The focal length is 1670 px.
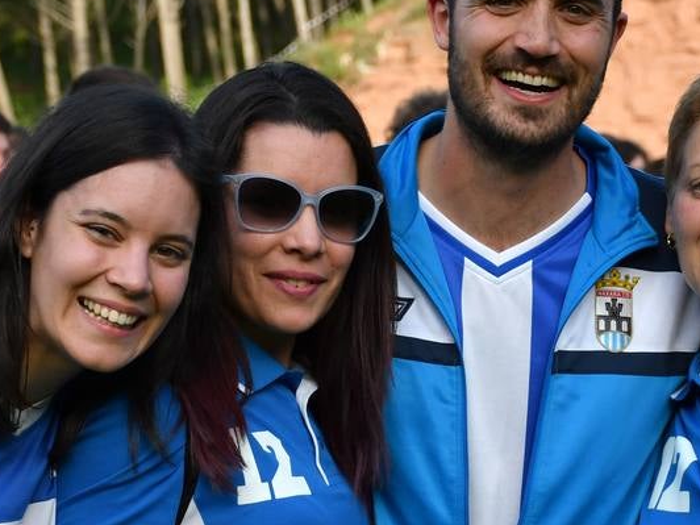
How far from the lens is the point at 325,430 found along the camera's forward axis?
123 inches

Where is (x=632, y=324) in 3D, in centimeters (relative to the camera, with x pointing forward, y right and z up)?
(329, 56, -12)

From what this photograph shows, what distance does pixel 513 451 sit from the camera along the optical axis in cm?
325

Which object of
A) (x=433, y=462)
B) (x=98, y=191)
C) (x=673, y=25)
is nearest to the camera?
(x=98, y=191)

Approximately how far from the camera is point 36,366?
270 cm

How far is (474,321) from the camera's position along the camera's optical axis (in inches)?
131

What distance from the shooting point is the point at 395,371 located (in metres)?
3.26

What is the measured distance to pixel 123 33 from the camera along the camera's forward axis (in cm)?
5512

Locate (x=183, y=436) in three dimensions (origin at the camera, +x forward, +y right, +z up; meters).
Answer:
(2.83, -0.28, -0.29)

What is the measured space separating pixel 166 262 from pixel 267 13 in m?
50.2

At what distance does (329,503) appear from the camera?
9.61 ft

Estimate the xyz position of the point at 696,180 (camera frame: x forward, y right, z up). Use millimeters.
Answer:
(3123, 650, 153)

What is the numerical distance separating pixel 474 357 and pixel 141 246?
0.87 metres

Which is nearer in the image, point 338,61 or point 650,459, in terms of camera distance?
point 650,459

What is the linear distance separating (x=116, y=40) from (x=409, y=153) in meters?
52.4

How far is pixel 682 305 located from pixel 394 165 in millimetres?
673

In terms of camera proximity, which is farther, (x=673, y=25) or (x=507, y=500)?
(x=673, y=25)

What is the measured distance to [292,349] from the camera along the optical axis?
317 cm

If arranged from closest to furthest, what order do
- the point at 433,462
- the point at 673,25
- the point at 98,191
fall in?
the point at 98,191
the point at 433,462
the point at 673,25

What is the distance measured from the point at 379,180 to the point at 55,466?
866mm

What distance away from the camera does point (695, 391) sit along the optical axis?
3222 mm

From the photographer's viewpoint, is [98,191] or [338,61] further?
[338,61]

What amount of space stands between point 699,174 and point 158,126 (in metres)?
1.03
